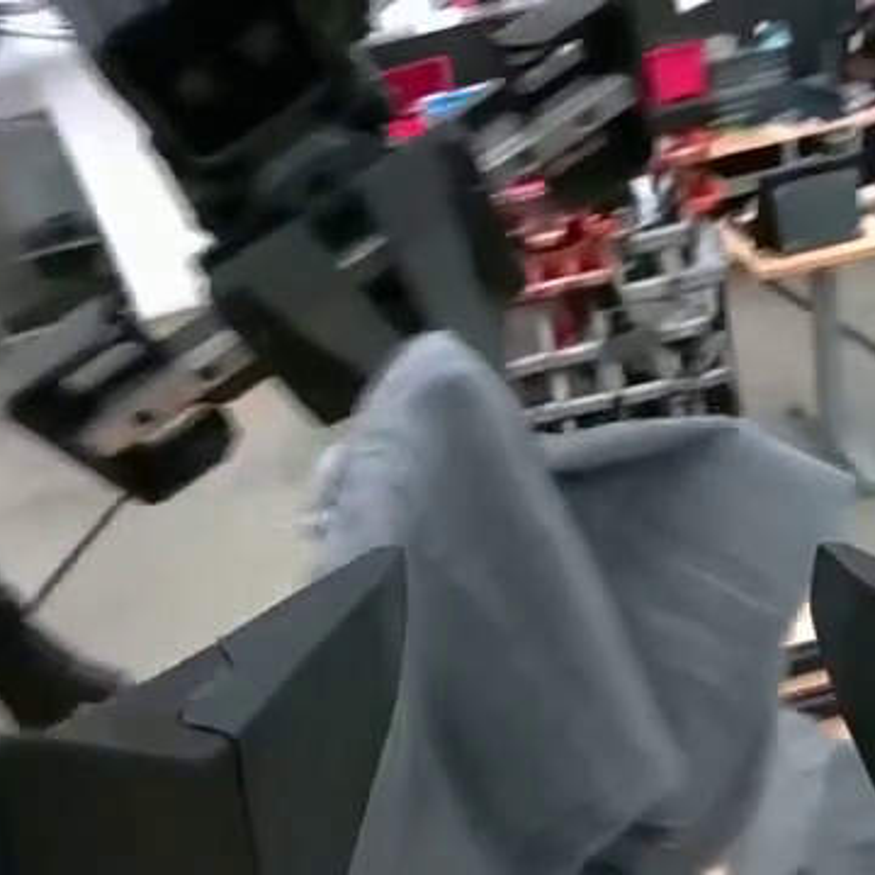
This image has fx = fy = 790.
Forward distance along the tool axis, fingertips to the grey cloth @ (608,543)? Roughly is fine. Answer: 6 cm
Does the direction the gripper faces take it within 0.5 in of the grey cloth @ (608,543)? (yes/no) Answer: no
